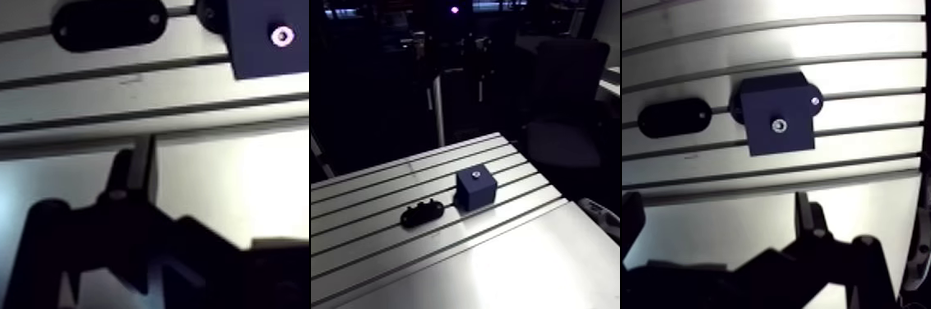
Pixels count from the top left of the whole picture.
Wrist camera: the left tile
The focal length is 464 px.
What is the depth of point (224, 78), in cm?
43.7
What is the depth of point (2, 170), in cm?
46.8
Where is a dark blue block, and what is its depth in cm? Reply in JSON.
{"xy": [271, 17], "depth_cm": 33.4}
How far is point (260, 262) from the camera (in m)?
0.089
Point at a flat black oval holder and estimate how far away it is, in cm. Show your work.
Position in the image: (111, 24)
Edge pixels: (49, 30), (169, 14)
Apparent size = sqrt((169 - 49)^2 + (30 - 14)^2) = 121 px
Actual size: about 10.7 cm
Depth = focal length * actual size / apparent size = 464 * 10.7 / 121 = 41.0 cm
